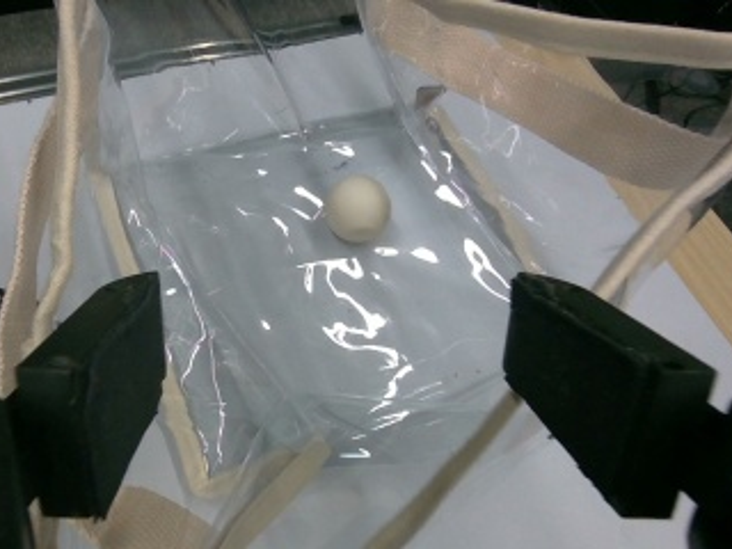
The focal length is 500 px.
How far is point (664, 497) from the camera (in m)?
0.069
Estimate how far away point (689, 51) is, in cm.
14.1
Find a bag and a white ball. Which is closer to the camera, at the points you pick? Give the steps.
Bag: pixel (337, 406), depth ~ 27.3 cm
White ball: pixel (357, 202), depth ~ 31.8 cm
Depths: 27.3 < 31.8
Answer: bag
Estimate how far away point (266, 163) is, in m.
0.334
